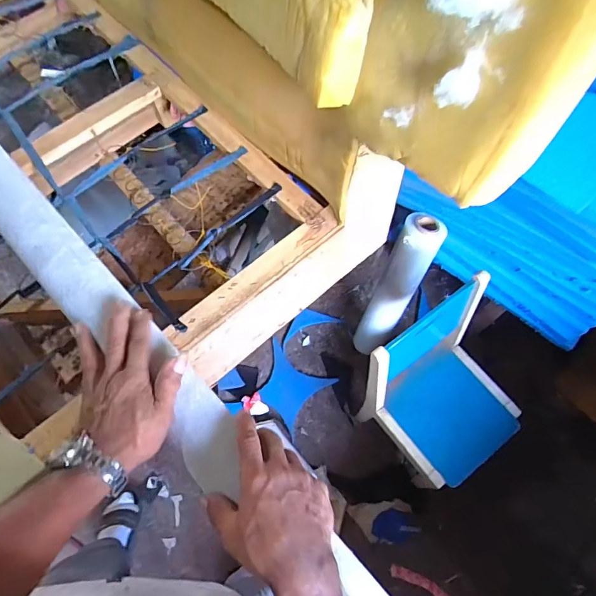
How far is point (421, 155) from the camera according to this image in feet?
1.667

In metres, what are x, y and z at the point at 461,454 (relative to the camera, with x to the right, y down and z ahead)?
(0.422, 0.407, 1.025)

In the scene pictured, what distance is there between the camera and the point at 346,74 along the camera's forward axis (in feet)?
1.697

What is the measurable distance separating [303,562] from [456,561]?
3.369ft

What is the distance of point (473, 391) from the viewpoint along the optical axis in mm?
1029

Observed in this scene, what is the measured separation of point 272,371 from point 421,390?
0.487 meters

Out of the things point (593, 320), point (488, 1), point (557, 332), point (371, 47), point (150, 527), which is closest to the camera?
point (488, 1)

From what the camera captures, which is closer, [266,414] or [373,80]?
[373,80]

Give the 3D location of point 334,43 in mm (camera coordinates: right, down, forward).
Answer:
(42, -285, 487)

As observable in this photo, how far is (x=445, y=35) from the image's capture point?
1.367 ft

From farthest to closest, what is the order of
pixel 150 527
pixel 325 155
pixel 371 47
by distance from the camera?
pixel 150 527 > pixel 325 155 > pixel 371 47

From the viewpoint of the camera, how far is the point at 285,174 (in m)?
0.799

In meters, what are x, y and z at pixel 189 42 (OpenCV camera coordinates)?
(-0.200, -0.474, 0.813)

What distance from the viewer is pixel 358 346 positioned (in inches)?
51.67

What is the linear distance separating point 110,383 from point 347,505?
0.940 meters

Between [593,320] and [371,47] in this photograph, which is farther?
[593,320]

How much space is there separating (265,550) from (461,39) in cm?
49.3

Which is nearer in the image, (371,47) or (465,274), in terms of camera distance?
(371,47)

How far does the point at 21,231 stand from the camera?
54.1 cm

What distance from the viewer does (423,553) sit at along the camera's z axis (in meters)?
1.100

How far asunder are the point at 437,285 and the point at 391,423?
0.581m

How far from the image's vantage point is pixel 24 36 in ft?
3.666

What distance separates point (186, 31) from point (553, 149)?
709 millimetres
